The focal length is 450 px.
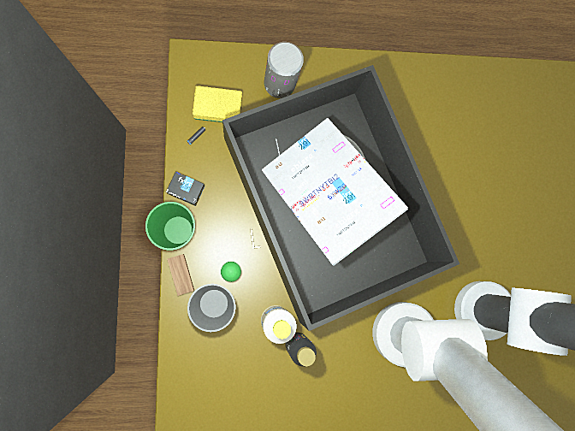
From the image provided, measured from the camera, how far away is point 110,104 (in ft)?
5.301

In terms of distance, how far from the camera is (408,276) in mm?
861

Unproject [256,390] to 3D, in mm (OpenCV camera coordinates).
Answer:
(-61, 339, 879)

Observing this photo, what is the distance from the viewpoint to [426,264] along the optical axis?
910 mm

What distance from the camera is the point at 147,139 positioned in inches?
63.68

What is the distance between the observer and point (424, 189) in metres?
0.833

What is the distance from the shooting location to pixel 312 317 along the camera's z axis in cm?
84.5

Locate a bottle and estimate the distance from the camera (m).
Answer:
[301, 350], 0.775 m

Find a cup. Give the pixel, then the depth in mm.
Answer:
[211, 307], 881 mm

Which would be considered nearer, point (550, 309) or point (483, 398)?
point (483, 398)

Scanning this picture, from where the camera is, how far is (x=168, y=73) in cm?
92.4

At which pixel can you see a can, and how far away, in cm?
(282,69), 82.4 cm

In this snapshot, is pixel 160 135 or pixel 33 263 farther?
pixel 160 135

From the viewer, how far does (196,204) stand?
90.0 centimetres

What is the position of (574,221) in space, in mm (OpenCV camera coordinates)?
(621, 14, 990)

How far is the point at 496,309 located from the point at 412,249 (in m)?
0.193

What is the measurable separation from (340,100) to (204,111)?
11.15 inches

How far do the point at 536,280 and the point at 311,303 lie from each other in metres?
0.485

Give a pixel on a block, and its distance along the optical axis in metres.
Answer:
[180,274], 0.867 metres

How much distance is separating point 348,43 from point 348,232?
3.835 ft

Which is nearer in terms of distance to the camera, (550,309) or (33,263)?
(550,309)
